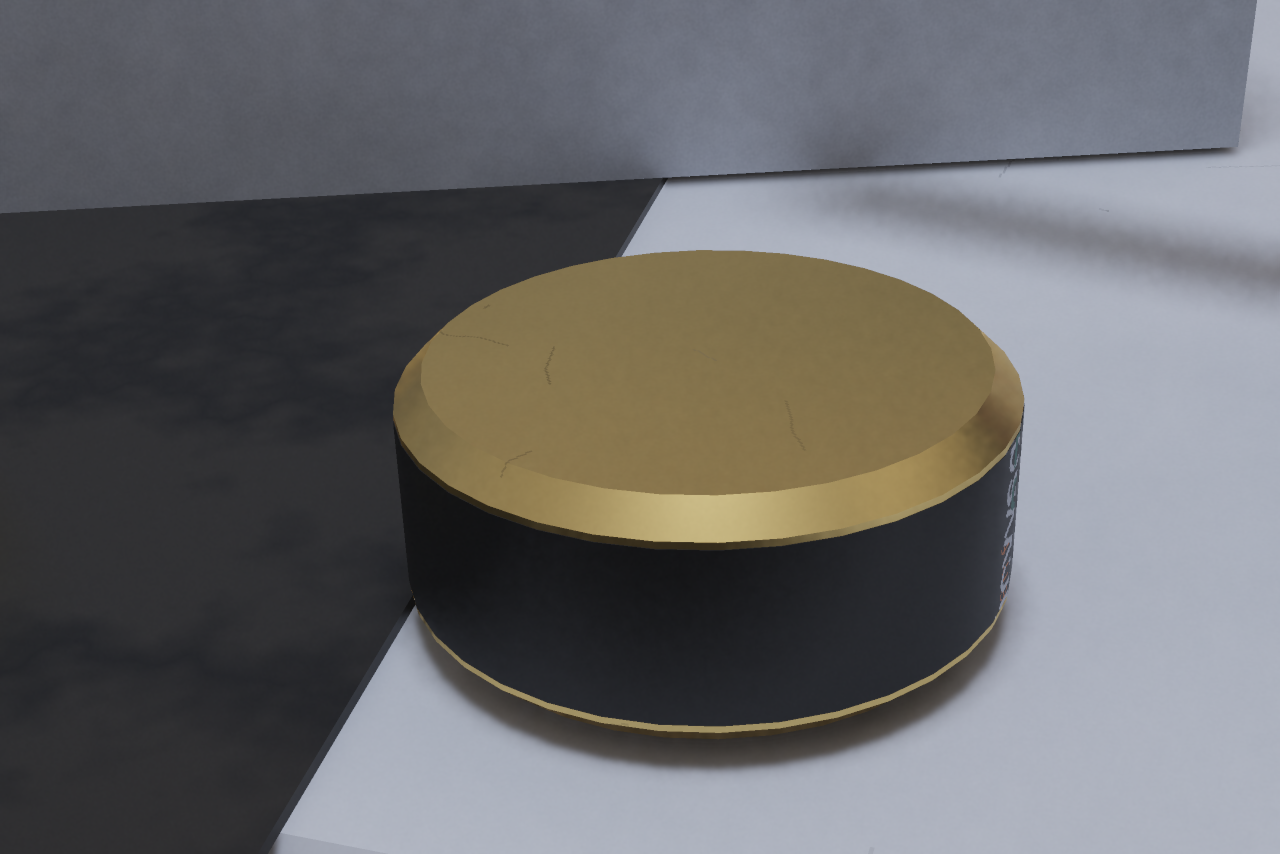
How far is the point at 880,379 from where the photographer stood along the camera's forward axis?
0.235 m

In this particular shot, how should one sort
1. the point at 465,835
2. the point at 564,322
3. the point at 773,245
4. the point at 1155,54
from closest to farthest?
the point at 465,835, the point at 564,322, the point at 773,245, the point at 1155,54

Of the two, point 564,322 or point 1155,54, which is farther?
point 1155,54

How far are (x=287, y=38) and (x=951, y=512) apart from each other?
0.228 meters

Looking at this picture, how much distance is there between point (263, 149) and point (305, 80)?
0.062 ft

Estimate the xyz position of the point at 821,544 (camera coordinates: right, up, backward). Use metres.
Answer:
(0.021, -0.014, -0.209)

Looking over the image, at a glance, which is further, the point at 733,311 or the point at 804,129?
the point at 804,129

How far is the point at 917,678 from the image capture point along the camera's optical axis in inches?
8.89

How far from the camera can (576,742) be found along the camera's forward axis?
228 millimetres

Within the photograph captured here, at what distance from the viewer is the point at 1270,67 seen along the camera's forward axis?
48.4 centimetres

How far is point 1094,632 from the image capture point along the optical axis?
0.247 metres

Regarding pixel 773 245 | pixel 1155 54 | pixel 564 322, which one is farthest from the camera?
pixel 1155 54

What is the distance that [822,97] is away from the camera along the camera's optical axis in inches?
16.01

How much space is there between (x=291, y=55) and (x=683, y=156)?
9.0 cm

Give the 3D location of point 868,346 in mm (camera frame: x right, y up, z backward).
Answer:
(31, 11, -244)

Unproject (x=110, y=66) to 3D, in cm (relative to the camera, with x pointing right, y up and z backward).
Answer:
(-11.5, 7.8, -39.0)

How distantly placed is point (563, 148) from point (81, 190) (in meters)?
0.108

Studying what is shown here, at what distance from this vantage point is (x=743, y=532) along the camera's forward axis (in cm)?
20.8

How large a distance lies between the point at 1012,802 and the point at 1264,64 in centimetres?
33.1

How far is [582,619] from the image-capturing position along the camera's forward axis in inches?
8.49

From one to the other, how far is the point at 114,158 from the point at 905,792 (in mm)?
257

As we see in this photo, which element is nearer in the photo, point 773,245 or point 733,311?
point 733,311

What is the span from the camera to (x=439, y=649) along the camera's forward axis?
9.76 inches
